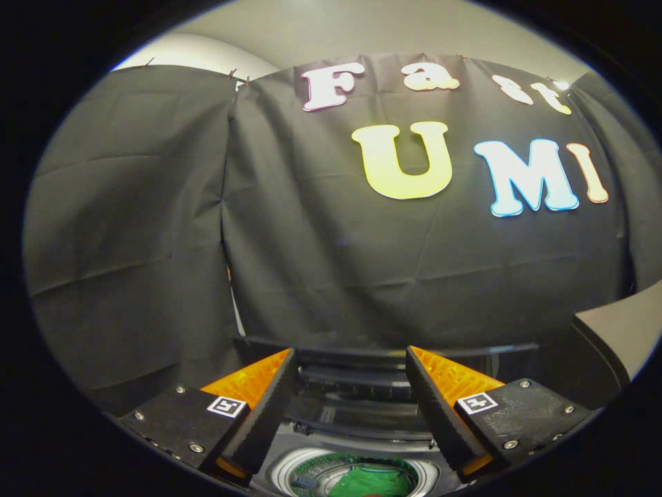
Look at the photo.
As far as I can tell, the point at <500, 313> is 0.523 meters from the camera.
From where the picture was taken, the point at <286, 324> is about 0.657 meters away.
The 3D distance between the point at <278, 165> and the point at <314, 317> comes to 0.572 meters.
